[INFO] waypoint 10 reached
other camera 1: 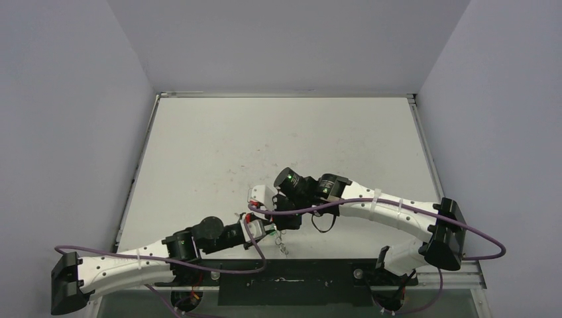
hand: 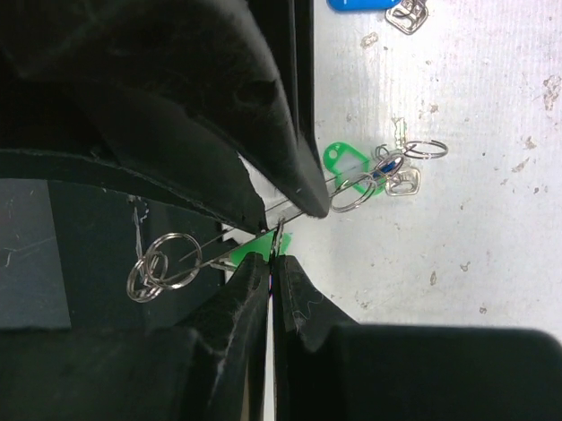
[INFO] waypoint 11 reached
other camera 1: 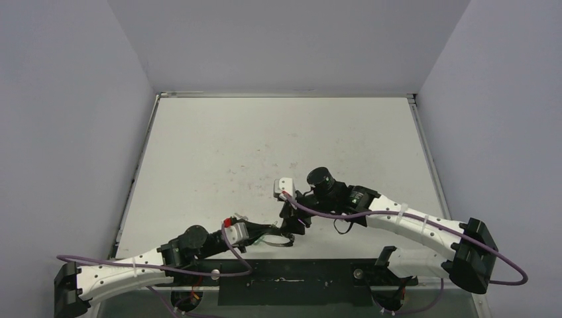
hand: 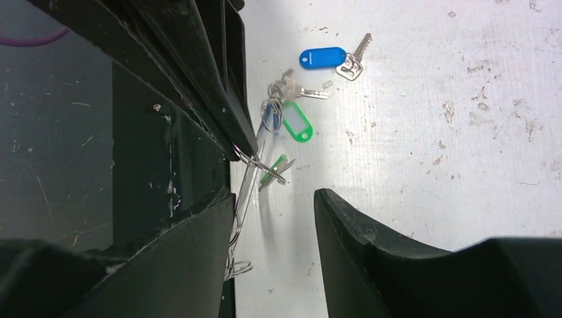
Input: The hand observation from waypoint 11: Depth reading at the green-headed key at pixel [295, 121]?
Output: about 12.0 inches
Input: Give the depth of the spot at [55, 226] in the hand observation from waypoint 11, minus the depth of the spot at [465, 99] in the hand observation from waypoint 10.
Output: 2.7 inches
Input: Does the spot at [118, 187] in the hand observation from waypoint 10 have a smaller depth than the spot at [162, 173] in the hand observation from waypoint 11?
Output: yes
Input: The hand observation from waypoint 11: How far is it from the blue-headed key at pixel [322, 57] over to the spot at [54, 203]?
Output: about 13.7 inches
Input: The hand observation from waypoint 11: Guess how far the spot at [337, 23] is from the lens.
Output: about 12.1 inches
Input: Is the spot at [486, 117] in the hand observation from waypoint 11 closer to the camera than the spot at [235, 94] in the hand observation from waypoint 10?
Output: no
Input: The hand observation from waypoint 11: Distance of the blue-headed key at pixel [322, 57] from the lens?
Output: about 11.8 inches
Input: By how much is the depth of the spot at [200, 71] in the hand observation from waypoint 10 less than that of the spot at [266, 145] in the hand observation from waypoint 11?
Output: 9.7 inches
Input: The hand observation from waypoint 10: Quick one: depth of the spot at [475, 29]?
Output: about 9.8 inches
